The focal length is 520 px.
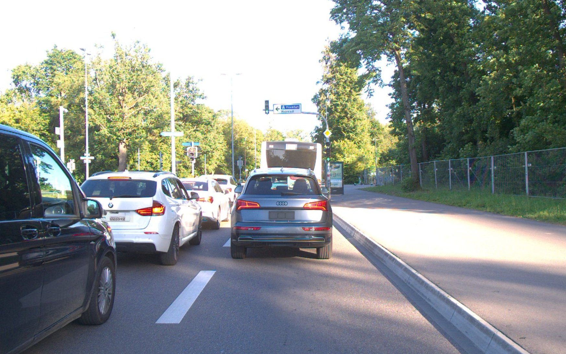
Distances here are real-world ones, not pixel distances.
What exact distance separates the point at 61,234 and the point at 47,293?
43cm

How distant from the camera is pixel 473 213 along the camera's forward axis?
16.6 meters

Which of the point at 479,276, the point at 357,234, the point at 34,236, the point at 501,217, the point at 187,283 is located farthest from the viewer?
the point at 501,217

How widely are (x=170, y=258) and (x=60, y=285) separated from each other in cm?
462

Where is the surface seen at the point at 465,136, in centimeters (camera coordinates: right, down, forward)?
(1153, -246, 3285)

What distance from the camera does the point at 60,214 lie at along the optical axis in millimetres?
4758

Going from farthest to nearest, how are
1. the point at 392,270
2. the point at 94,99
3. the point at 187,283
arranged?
1. the point at 94,99
2. the point at 392,270
3. the point at 187,283

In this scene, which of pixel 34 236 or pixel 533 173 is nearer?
pixel 34 236

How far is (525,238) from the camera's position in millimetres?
10520

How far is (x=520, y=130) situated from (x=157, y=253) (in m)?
20.2

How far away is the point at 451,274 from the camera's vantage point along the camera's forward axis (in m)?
7.13

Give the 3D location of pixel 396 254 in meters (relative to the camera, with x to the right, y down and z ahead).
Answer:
(1.98, 1.28, 9.12)

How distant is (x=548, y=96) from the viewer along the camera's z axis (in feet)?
74.9

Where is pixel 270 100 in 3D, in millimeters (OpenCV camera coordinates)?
(-742, -4500, 32176)

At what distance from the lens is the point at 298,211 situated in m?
8.88

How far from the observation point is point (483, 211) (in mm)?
17030

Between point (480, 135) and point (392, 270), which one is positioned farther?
point (480, 135)

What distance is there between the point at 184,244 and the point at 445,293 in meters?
5.14

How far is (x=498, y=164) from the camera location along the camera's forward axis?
89.3ft

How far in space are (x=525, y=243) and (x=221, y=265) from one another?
566cm

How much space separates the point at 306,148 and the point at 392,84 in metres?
27.5

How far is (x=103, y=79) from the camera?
2525 inches
